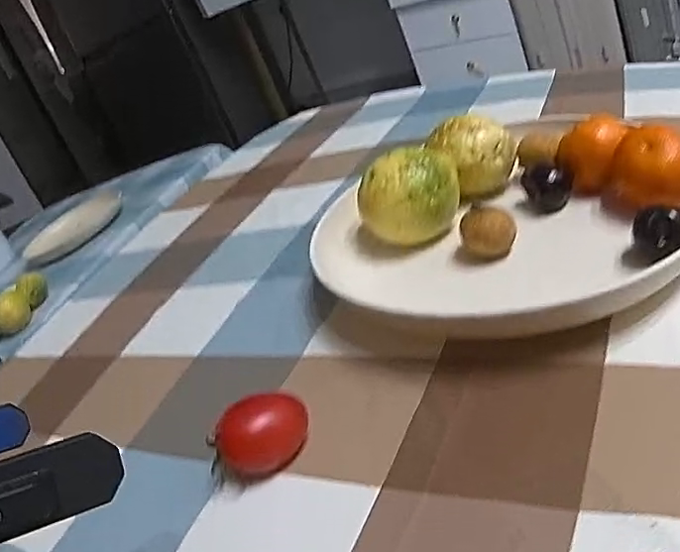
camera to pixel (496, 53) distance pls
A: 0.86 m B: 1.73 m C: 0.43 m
B: 1.73 m
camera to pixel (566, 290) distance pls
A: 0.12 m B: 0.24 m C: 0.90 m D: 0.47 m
B: 0.24 m
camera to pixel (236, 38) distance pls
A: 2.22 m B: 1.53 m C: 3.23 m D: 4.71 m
A: 2.22 m
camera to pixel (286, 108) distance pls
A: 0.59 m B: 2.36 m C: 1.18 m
B: 2.36 m
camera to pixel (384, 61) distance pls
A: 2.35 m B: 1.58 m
A: 2.35 m
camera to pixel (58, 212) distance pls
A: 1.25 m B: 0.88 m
A: 1.25 m
